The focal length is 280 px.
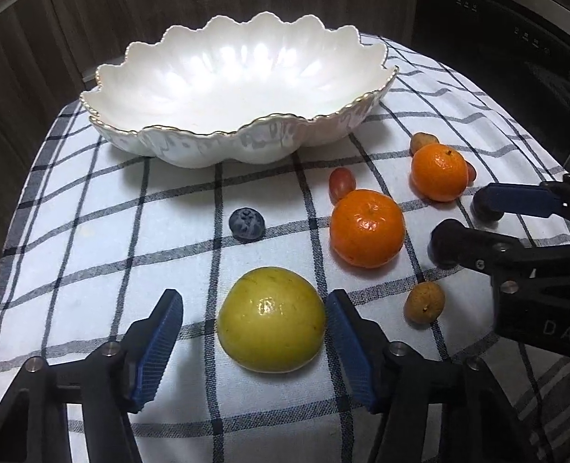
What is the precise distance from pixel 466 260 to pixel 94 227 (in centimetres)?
24.3

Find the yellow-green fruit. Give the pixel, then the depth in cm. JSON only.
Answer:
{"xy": [270, 319], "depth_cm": 10.0}

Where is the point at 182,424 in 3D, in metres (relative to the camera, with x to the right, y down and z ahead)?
(-0.048, 0.099, 0.110)

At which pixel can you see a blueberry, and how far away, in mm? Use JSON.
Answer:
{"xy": [247, 223], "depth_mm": 169}

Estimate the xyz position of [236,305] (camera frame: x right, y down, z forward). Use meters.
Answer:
(-0.018, 0.029, 0.106)

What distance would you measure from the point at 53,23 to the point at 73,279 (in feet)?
2.455

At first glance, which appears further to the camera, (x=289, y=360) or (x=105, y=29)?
(x=105, y=29)

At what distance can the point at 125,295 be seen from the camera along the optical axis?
151 mm

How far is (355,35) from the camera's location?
0.813ft

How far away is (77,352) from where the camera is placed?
12.5cm

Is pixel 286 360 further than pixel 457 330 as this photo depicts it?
No

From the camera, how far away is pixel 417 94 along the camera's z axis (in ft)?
0.925

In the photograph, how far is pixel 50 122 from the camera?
1.973 feet

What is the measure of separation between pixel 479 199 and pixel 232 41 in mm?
335

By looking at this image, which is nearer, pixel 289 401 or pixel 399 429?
pixel 399 429

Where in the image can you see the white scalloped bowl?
[129,130]

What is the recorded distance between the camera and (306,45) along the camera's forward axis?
292 millimetres

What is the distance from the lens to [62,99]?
0.564 m

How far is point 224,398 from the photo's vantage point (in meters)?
0.120

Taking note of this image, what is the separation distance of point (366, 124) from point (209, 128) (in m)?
0.148

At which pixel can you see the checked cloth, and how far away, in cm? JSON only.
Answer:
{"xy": [111, 258], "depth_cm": 16.5}
